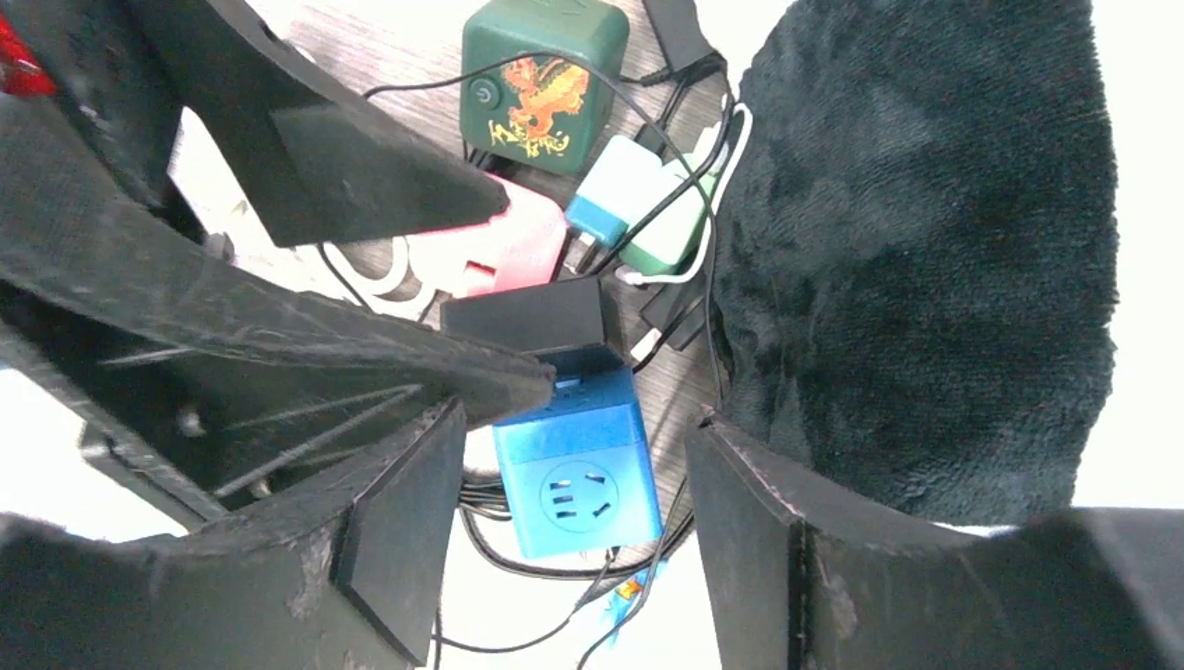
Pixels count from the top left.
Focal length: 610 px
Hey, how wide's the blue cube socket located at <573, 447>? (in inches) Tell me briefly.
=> The physical width of the blue cube socket located at <573, 447> comes out to 2.3 inches.
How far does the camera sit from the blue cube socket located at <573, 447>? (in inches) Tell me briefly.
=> The distance from the camera to the blue cube socket located at <573, 447> is 9.2 inches.
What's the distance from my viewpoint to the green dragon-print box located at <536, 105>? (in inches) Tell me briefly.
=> In camera coordinates, the green dragon-print box located at <536, 105> has a depth of 9.5 inches.
